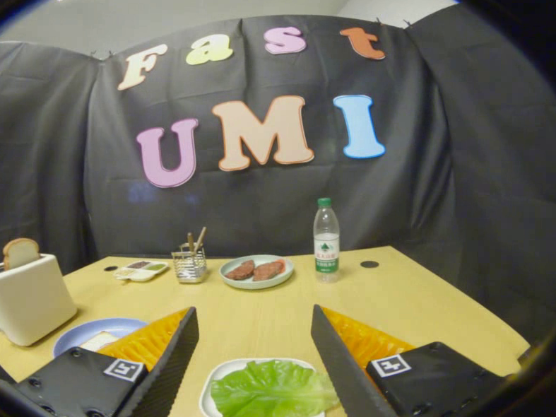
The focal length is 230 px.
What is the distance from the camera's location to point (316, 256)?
57.0 centimetres

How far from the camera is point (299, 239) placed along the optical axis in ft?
3.050

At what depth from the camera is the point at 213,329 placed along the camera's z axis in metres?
0.379

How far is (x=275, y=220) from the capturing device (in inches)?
36.67

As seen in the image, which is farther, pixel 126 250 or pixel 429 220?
pixel 126 250

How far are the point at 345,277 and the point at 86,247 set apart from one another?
119.0 cm

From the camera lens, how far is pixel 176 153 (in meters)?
0.929

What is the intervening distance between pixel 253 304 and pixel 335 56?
119.2 centimetres

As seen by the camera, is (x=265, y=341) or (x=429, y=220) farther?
(x=429, y=220)

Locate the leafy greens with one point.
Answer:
[273, 393]

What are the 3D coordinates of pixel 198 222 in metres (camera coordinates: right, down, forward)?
(-0.337, 0.069, 0.948)

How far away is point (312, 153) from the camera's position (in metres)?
0.901

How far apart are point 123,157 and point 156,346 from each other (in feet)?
3.776

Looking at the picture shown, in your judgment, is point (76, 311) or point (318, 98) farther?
point (318, 98)

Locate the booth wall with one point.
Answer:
(12, 155)

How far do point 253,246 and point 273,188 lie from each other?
0.937 feet

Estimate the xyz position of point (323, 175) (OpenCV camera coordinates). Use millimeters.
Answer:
(184, -150, 903)

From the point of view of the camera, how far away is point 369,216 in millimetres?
856

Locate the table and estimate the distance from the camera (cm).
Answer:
[421,297], 41.0 cm

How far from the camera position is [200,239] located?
2.284 ft
